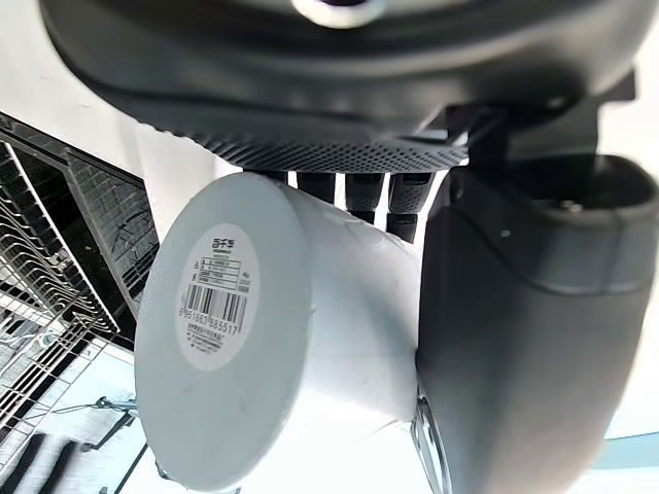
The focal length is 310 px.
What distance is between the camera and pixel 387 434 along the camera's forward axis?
2.77 inches

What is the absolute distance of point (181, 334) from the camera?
0.240ft

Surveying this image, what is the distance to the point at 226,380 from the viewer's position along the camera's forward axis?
0.198 ft

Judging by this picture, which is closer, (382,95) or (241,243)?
(382,95)

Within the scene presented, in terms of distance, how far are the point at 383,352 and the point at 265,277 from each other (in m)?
0.029

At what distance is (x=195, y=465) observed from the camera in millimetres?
61

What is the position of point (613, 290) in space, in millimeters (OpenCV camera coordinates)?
(36, 4, 41)

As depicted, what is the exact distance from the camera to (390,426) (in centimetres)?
7.0

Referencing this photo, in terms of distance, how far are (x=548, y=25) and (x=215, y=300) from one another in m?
0.072

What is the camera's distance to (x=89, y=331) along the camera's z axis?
0.638m

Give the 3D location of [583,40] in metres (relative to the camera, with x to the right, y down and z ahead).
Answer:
(0.032, -0.030, 0.041)

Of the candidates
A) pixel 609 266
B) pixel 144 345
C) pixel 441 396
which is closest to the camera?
pixel 609 266

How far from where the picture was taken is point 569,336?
0.044 m

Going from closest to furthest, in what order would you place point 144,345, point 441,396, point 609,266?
point 609,266 < point 441,396 < point 144,345

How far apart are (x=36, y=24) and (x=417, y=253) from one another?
0.209 metres

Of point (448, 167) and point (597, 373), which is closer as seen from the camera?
point (597, 373)

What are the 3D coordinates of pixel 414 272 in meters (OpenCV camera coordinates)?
(0.019, 0.003, 0.084)

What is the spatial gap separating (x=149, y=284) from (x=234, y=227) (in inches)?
1.66

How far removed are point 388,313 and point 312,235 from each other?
25mm

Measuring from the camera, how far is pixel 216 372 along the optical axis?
0.062 meters

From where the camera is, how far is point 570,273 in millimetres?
41

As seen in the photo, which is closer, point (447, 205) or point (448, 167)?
point (447, 205)

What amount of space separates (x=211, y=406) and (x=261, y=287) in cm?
2.6
